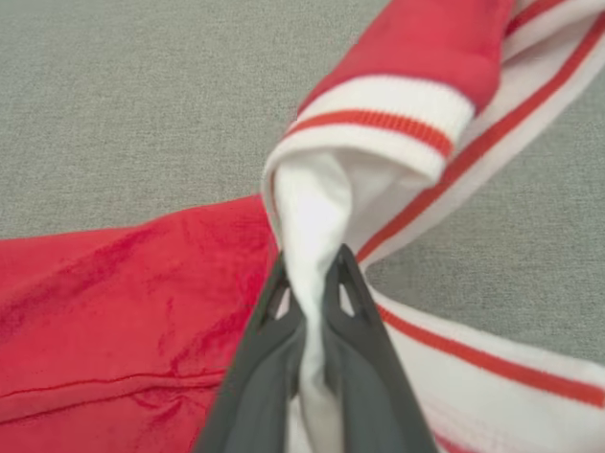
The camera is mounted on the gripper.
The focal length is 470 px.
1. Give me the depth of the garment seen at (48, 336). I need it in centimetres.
21.4 cm
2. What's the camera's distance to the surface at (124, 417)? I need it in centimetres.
19.7 cm
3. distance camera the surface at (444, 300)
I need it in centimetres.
22.1 cm
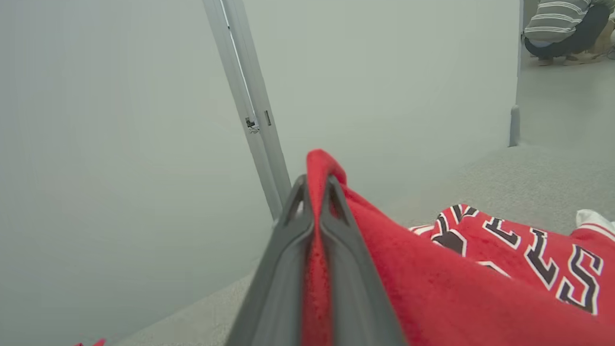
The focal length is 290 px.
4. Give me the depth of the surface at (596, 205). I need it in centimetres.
33.5 cm
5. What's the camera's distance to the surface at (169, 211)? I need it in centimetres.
53.1 cm
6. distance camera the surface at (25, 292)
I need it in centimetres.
45.4 cm
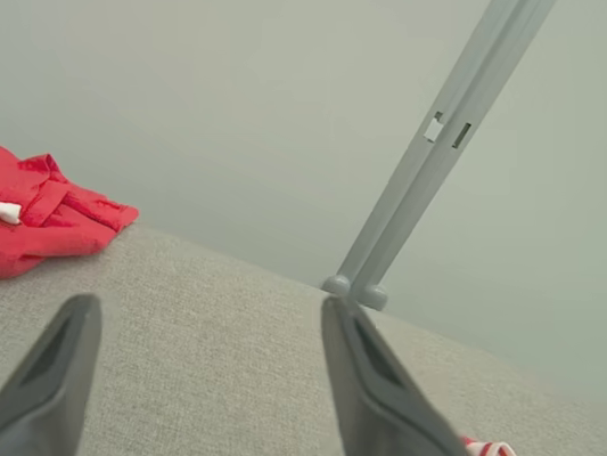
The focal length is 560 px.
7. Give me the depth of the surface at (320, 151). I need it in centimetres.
70.0 cm
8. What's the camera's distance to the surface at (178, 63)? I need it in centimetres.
62.8 cm
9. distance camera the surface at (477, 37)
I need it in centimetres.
66.9 cm
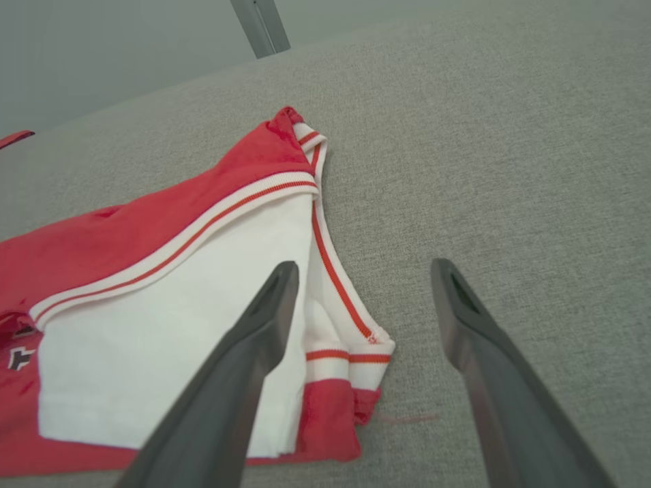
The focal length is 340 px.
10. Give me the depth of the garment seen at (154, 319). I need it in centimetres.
17.1 cm
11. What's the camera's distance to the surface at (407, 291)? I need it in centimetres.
15.4 cm
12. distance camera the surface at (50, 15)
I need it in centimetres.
55.9 cm
